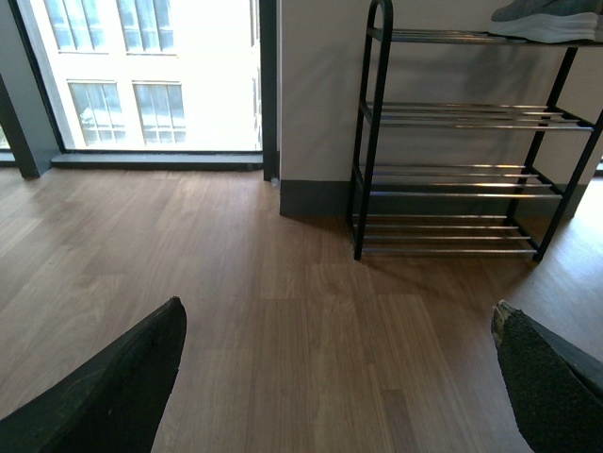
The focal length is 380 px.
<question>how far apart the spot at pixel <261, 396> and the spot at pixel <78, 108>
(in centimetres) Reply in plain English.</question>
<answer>Roughly 151 cm in a straight line.</answer>
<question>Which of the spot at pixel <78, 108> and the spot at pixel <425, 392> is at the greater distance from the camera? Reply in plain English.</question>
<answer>Looks like the spot at pixel <78, 108>.</answer>
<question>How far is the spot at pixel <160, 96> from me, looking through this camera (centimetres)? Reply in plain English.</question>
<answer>154 cm.</answer>
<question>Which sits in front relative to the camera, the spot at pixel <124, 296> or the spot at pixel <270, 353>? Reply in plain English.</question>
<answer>I'd say the spot at pixel <270, 353>.</answer>
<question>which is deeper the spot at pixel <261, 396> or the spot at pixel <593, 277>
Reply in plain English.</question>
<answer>Probably the spot at pixel <593, 277>.</answer>
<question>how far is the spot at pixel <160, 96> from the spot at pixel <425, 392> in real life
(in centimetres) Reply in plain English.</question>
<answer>Roughly 146 cm.</answer>
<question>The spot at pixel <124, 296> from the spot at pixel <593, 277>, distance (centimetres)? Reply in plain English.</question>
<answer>About 109 cm, straight-line.</answer>
